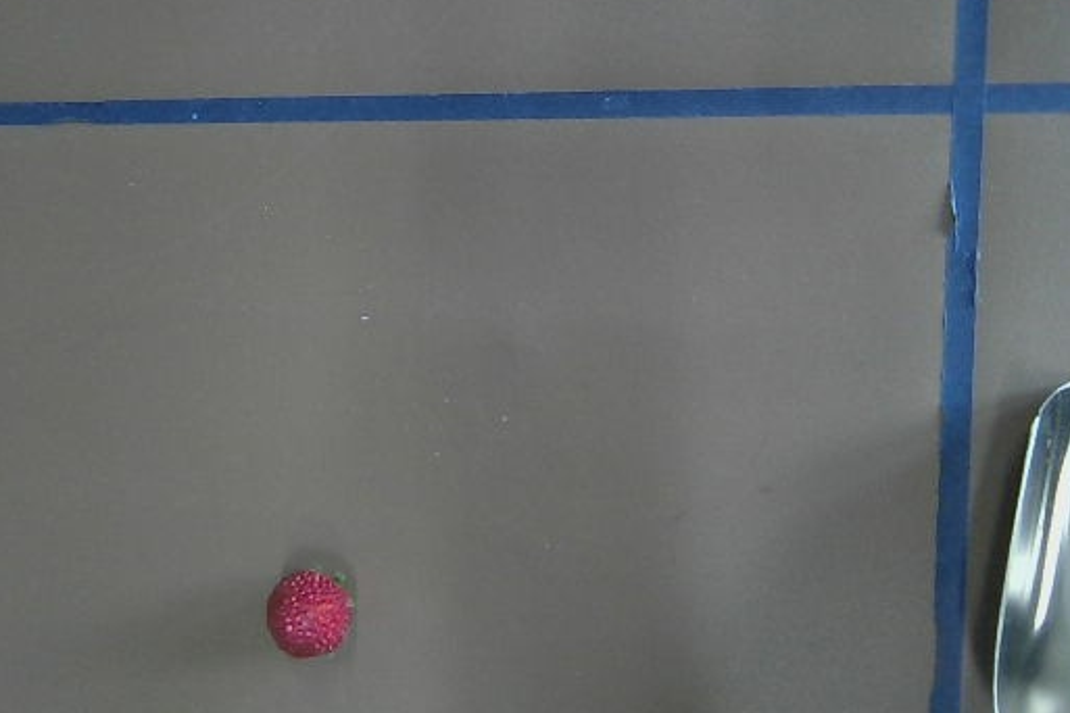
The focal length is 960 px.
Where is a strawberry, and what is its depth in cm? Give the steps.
Pixel: (309, 607)
Opposite edges: (310, 570), (310, 655)
Span in pixels = 655 - 570 = 85 px
Real span ≈ 3.1 cm
Depth = focal length · real span / span in pixels = 960 · 3.1 / 85 = 35.0 cm
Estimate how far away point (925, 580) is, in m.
0.34
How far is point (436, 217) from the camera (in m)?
0.37
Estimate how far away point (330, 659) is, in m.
0.38
